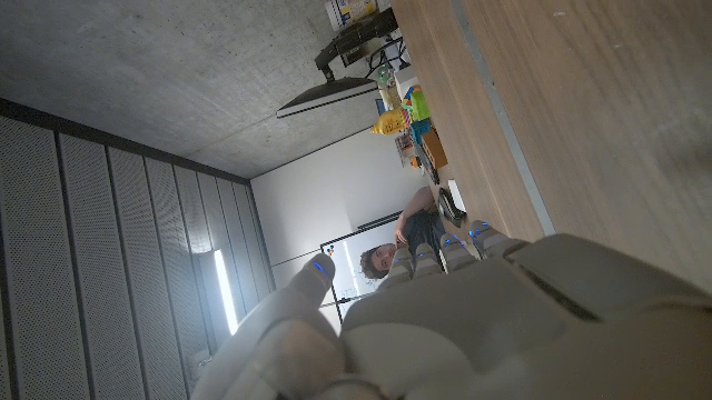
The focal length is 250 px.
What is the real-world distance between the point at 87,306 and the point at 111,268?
0.18 m

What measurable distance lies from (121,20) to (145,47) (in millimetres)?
118

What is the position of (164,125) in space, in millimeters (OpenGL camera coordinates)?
(-1144, 476, -1460)

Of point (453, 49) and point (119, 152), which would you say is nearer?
point (453, 49)

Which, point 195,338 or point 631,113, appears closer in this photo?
point 631,113

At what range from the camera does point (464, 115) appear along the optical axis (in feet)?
1.10

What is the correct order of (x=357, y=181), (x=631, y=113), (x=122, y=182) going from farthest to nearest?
(x=357, y=181)
(x=122, y=182)
(x=631, y=113)

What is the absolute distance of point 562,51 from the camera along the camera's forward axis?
0.15 metres

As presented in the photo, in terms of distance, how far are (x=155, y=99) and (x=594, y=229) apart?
171.9 centimetres

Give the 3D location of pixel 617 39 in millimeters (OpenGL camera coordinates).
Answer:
(123, 75, -116)

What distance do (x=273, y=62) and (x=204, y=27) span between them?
13.40 inches

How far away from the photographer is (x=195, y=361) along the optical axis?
1.43m

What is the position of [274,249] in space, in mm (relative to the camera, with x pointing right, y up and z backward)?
(-819, -336, -2433)

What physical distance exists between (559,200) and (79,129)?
1.93m

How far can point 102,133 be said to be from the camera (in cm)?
135.2

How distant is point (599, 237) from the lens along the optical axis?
167mm

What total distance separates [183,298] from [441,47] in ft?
5.84

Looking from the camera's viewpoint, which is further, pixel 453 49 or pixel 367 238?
pixel 367 238

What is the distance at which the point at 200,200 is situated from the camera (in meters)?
1.87

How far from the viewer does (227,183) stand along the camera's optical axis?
2226mm

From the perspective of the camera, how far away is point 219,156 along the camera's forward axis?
1.97 metres

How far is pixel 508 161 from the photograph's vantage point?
0.840ft

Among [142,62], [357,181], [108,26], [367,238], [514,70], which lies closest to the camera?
[514,70]
